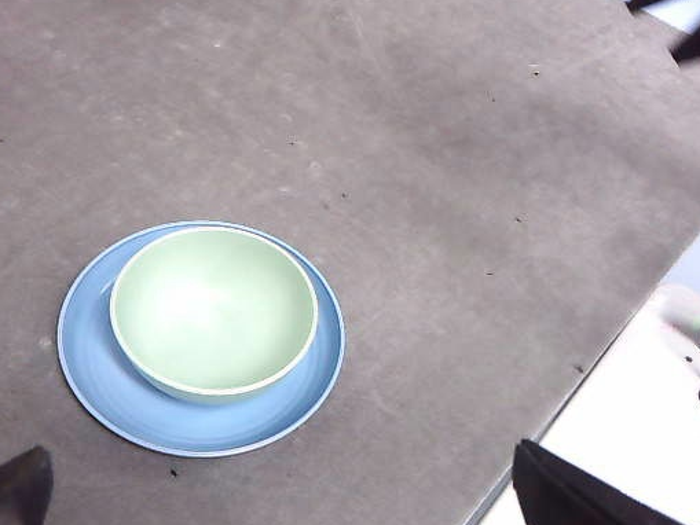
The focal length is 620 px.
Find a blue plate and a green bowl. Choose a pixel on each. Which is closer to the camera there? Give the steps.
Blue plate: pixel (117, 396), depth ≈ 42.2 cm
Green bowl: pixel (212, 304), depth ≈ 48.1 cm
Compare the depths: 42.2 < 48.1
Answer: blue plate
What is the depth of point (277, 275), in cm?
46.7
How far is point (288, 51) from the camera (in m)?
0.701
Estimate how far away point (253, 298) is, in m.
0.476
